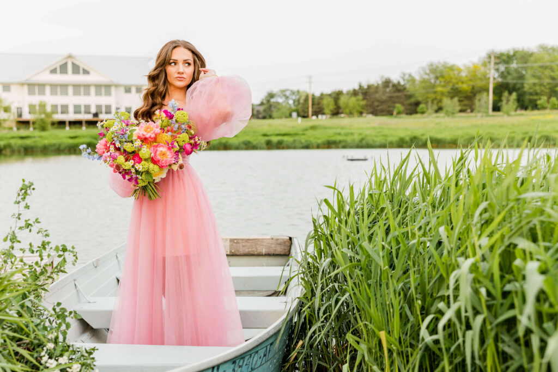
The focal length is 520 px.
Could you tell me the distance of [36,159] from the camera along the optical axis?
26625 mm

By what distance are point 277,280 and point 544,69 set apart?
5215 cm

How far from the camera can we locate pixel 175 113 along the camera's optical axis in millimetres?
2641

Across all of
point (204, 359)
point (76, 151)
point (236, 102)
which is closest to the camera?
point (204, 359)

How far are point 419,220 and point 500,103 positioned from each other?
49.4m

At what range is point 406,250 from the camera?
82.7 inches

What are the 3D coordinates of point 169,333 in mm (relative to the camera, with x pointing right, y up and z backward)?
(-587, -786, -2779)

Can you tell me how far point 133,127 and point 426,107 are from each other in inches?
1999

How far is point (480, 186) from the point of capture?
1.87 m

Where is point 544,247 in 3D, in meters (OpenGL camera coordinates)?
(0.82, -0.19, -1.61)

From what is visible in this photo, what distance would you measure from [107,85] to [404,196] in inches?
1756

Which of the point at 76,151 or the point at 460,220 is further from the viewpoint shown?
the point at 76,151

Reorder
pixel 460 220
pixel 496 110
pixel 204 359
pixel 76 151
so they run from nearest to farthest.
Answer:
pixel 460 220
pixel 204 359
pixel 76 151
pixel 496 110

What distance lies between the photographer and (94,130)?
116ft

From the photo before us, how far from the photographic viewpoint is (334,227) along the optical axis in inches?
112

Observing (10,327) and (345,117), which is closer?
(10,327)

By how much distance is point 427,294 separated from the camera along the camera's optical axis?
6.22 feet

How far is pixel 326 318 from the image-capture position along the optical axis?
2.88 m

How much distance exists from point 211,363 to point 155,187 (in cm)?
101

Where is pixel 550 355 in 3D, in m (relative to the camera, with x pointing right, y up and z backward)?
(0.63, -0.39, -1.21)

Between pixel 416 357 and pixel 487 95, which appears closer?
pixel 416 357

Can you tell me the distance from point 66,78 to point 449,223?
46449mm

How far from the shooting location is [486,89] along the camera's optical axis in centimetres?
4925
